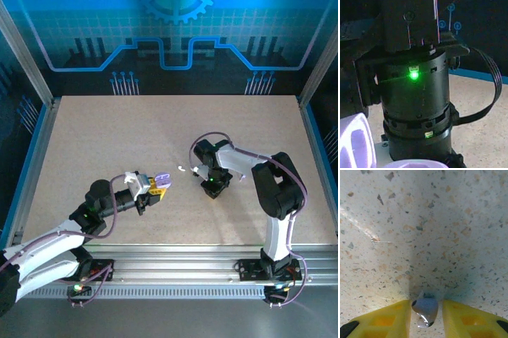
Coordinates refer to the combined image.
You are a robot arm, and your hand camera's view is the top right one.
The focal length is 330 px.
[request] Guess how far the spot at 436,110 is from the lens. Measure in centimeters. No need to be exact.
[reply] Around 26 cm
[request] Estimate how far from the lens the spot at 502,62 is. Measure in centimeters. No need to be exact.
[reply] Around 74 cm
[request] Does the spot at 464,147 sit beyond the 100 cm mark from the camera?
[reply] Nope
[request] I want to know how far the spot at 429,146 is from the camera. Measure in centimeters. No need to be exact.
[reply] Around 27 cm
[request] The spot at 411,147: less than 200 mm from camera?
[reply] Nope
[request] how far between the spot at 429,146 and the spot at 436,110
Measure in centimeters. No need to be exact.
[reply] Around 3 cm
